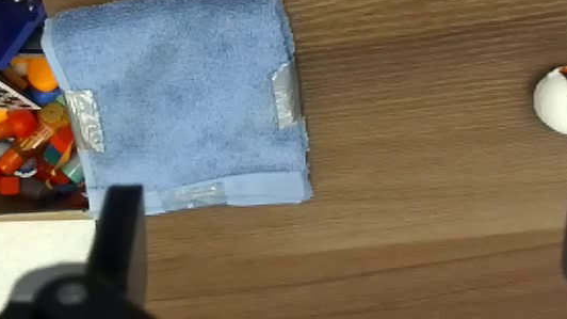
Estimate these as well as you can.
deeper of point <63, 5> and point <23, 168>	point <23, 168>
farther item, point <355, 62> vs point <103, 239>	point <355, 62>
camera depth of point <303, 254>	63.1 centimeters
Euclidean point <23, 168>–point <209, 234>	89.0 centimeters
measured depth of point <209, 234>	62.9 centimeters
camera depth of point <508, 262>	62.0 centimeters
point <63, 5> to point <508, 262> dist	39.0 centimeters
